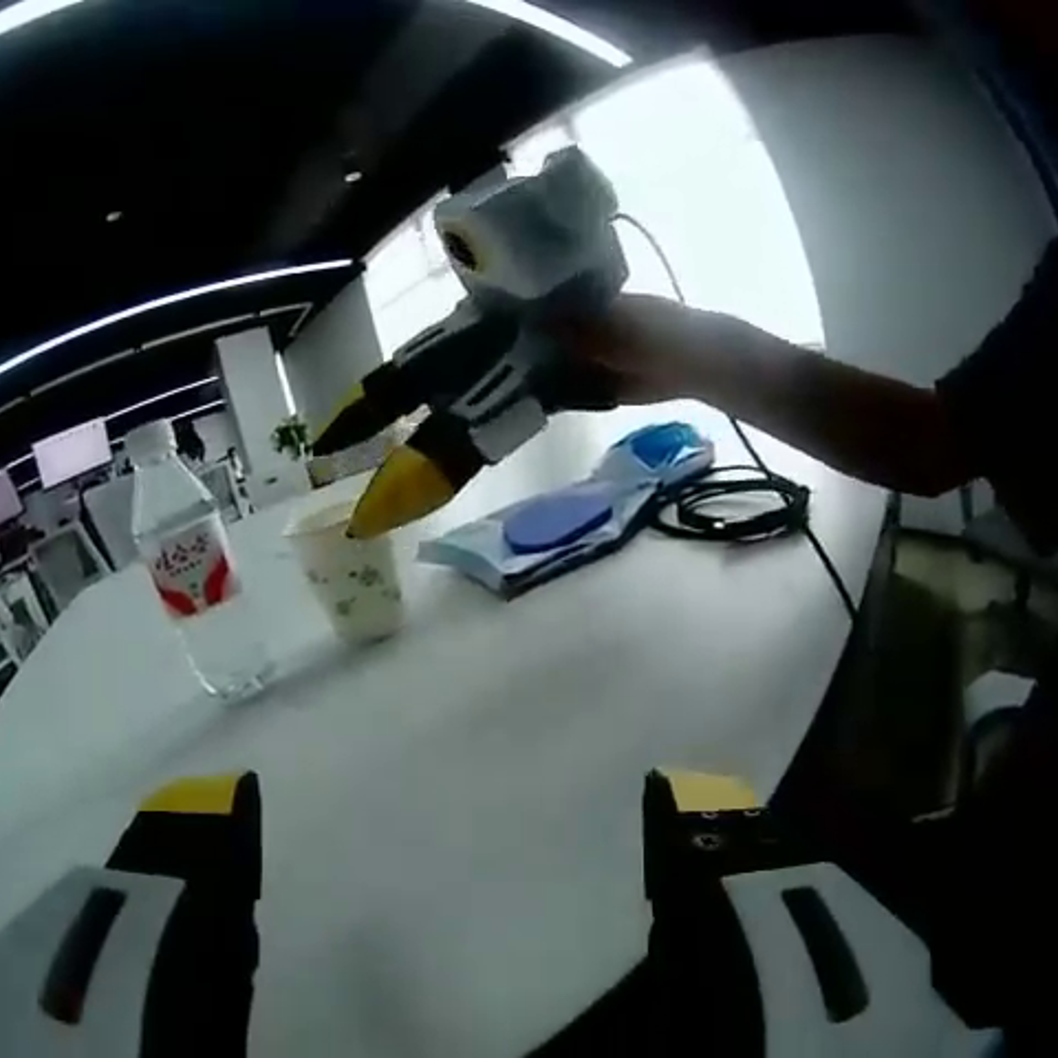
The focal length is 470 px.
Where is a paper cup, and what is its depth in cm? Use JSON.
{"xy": [351, 574], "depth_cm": 27.4}
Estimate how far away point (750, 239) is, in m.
1.584
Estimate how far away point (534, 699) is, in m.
0.207
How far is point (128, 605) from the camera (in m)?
0.584
